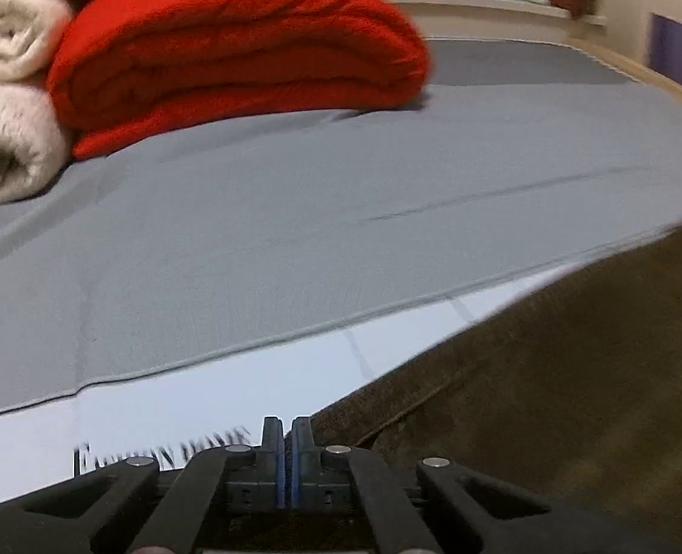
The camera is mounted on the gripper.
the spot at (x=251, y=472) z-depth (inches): 4
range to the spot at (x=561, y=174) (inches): 21
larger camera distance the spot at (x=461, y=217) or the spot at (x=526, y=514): spot at (x=461, y=217)
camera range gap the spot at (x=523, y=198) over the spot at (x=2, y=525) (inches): 17
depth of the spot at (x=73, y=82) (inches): 19
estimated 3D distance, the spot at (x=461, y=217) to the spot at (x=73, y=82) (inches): 21
